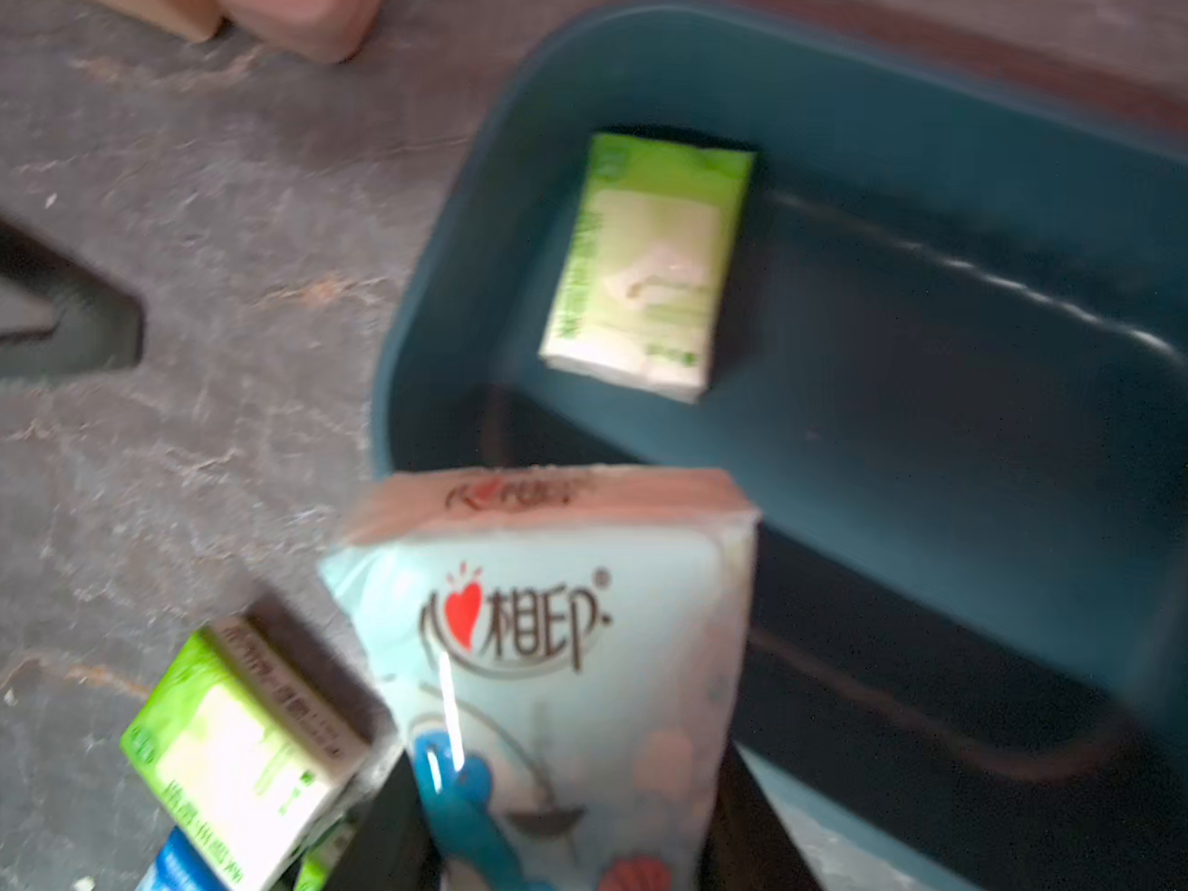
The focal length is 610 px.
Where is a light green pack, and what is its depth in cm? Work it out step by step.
Pixel: (661, 198)
Endpoints: (620, 383), (669, 143)
Apparent span = sqrt((669 - 620)^2 + (383 - 143)^2) = 245 px
Physical span: about 7.4 cm
Distance from the camera = focal length * physical span / apparent span = 610 * 7.4 / 245 = 18.4 cm
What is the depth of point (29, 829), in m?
0.256
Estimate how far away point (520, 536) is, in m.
0.069
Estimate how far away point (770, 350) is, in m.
0.211
